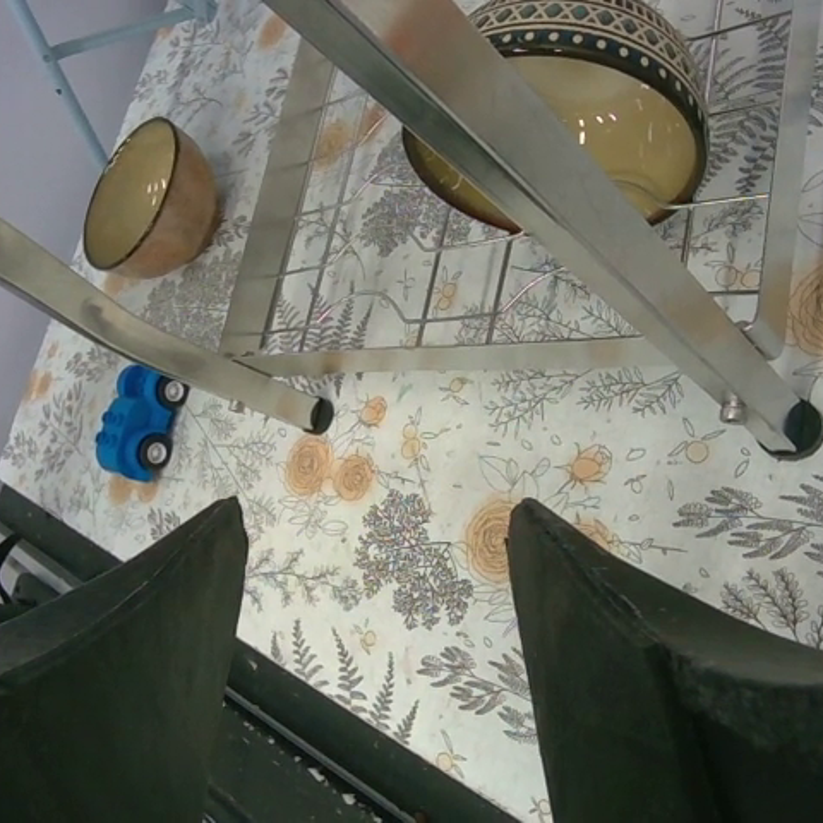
> How far does the blue toy sit to either side of the jaws?
left by 7.0 inches
> Along the approach axis only, how far from the fingertips to the blue toy?
~9.9 inches
